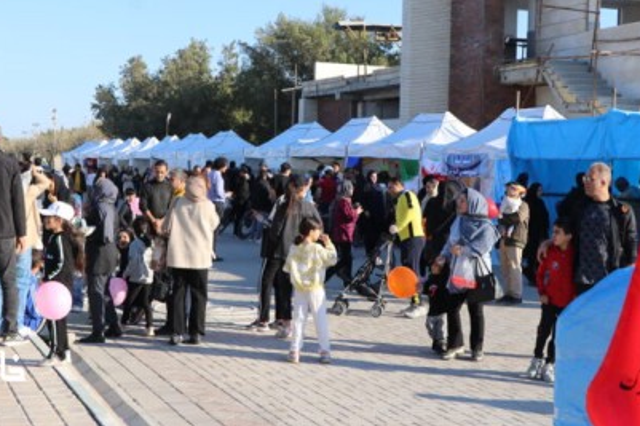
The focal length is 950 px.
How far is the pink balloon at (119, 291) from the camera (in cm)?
921.9
